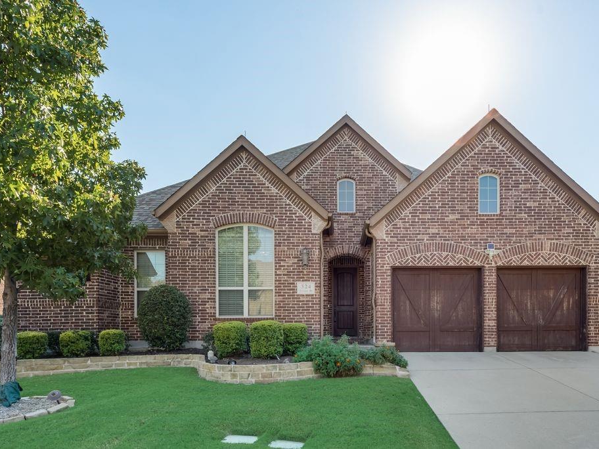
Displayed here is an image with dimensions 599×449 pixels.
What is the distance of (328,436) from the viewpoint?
6.63m

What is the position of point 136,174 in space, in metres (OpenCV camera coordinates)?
(-3.67, -1.12, 11.13)

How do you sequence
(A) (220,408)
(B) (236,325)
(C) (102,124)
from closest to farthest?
(A) (220,408) → (C) (102,124) → (B) (236,325)

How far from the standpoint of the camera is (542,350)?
42.7 ft

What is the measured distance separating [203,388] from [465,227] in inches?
310

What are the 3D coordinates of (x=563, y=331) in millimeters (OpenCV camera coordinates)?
(7042, 2850, 13018)

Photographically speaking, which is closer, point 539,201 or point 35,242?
point 35,242

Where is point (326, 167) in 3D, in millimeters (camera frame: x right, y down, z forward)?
(927, -2003, 17084)

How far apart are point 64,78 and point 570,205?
12.4m

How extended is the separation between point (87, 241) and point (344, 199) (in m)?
9.69

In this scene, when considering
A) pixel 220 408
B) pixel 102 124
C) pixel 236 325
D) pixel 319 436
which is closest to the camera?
pixel 319 436

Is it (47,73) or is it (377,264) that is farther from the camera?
(377,264)

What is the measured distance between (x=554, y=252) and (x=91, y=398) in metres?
11.5

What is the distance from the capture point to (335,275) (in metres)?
17.2

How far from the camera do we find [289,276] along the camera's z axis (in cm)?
1310

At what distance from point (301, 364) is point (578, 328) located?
790cm

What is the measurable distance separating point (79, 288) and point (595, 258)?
40.7 ft

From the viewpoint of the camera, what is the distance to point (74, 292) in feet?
27.8

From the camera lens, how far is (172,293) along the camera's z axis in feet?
41.0

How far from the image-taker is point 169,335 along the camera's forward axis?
1220cm

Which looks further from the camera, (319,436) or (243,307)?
(243,307)

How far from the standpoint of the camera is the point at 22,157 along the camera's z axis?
7323 millimetres

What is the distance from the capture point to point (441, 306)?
43.0 ft
